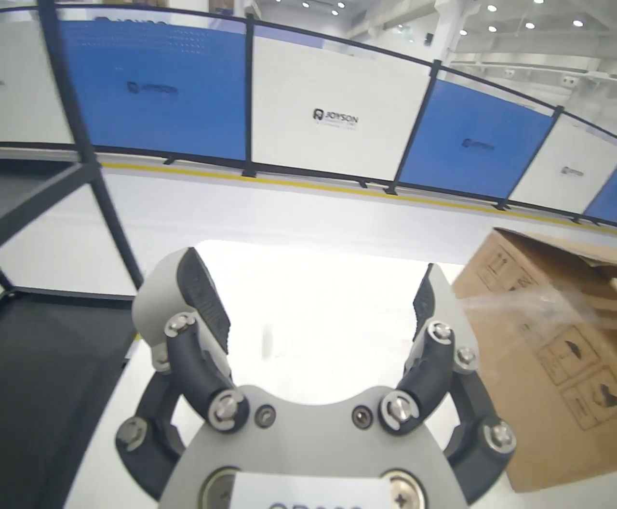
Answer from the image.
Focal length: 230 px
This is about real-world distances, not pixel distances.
> Work out how far the spot at pixel [314, 155] is from the spot at pixel [293, 158]. Tell me briefly.
Estimated: 0.20 meters.
> Find the box. Give the pixel, then the depth in m.
[544, 337], 0.20 meters
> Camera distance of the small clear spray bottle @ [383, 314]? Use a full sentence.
I can't tell, because I don't see any small clear spray bottle.
> how far away is the spot at pixel [503, 110] from the camera in this shot
Tell me briefly.
It's roughly 2.09 meters from the lens.
